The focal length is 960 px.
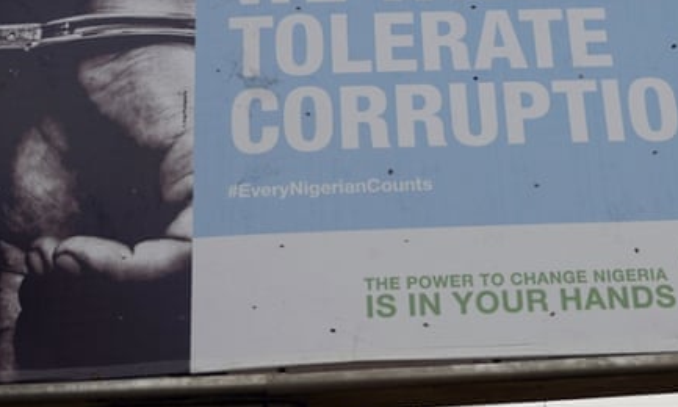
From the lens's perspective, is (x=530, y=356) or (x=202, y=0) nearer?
(x=530, y=356)

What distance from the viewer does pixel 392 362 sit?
14.6 feet

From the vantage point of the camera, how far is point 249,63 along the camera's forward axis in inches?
207

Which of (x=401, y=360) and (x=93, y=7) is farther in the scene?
(x=93, y=7)

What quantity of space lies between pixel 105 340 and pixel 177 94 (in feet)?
4.55

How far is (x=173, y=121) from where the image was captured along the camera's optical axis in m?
5.10

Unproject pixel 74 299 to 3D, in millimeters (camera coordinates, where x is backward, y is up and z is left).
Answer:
(-4673, -470, 1280)

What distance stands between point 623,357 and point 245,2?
2834 millimetres

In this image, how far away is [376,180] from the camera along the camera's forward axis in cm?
490

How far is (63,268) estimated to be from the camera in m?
4.74

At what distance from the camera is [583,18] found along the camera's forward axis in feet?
17.9

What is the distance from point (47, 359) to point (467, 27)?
2.86 metres

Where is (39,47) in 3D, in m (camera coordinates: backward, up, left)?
(-5.34, 0.84, 1.62)

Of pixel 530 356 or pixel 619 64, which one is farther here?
pixel 619 64

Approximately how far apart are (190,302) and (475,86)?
193cm

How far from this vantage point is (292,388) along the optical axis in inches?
173

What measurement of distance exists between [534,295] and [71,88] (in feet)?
8.76

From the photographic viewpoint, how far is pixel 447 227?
476cm

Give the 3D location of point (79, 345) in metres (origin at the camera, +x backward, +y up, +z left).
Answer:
(-4.59, -0.68, 1.24)

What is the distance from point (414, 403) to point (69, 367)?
1.74 metres

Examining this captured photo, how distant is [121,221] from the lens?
4842mm
